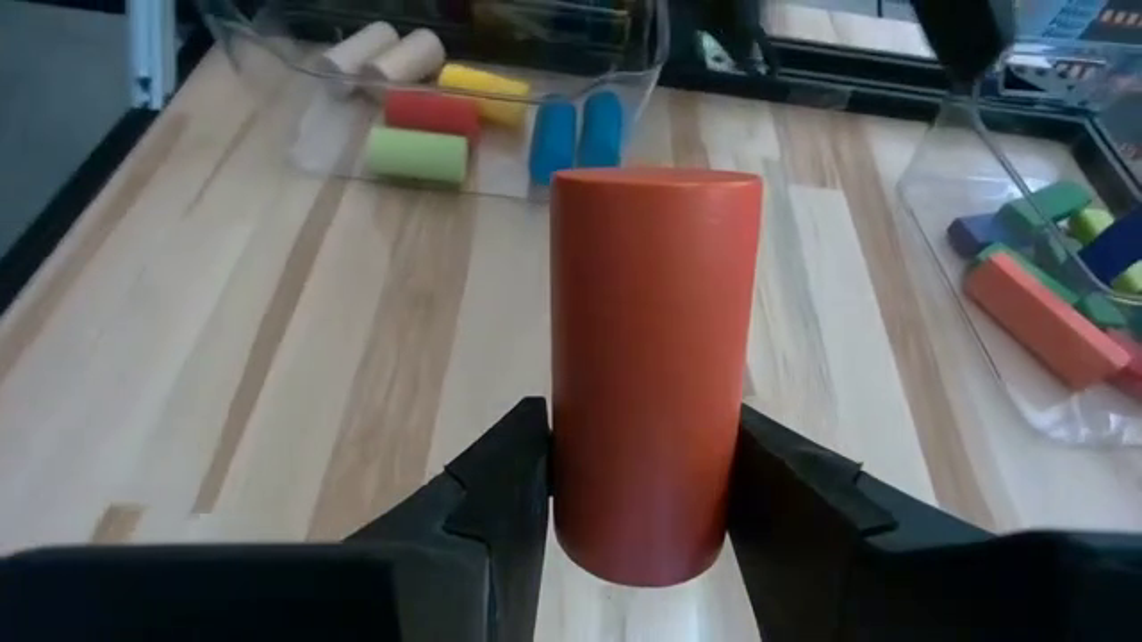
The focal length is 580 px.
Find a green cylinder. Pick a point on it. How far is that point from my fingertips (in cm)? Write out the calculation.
Where the fingertips would meet: pixel (636, 422), depth ≈ 10.9 cm
Green cylinder: pixel (405, 154), depth ≈ 36.6 cm
Ahead = object depth - fingertip depth = 36.6 - 10.9 = 25.7 cm
Right of the fingertips ≈ -12.1 cm
Down from the fingertips ≈ -12.6 cm
Total distance = √(ahead² + right² + down²) = √(25.7² + (-12.1)² + (-12.6)²) = 31.1 cm
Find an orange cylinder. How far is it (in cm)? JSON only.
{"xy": [655, 229], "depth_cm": 7.0}
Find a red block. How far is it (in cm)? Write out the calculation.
Position in the image: (418, 109)
Edge pixels: (383, 99), (478, 126)
Size in the image = √((478 - 383)² + (126 - 99)²) = 99 px
Real size ≈ 6.5 cm
Depth = focal length · real size / size in the image = 580 · 6.5 / 99 = 38.1 cm
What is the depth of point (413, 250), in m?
0.355
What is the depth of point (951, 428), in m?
0.325
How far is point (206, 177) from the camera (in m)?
0.369
